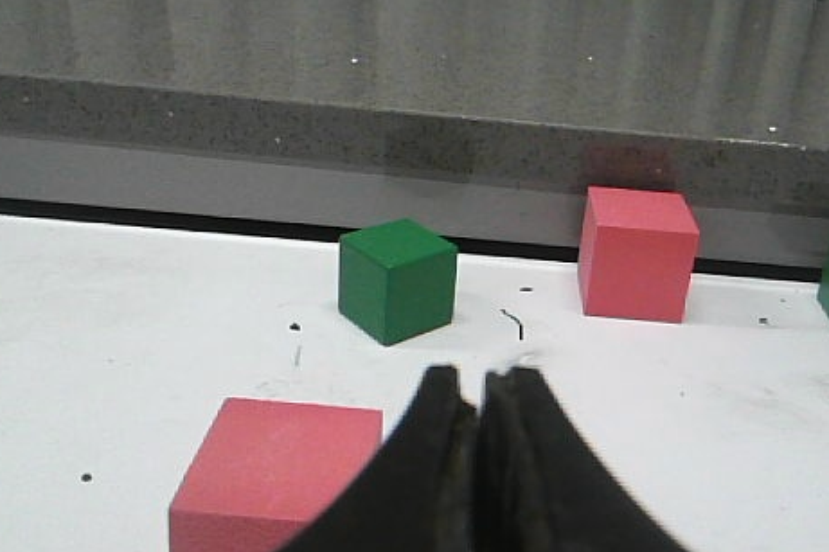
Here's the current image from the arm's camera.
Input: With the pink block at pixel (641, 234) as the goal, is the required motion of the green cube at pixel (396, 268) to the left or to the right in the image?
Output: right
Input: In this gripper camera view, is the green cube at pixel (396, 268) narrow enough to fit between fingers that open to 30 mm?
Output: nope
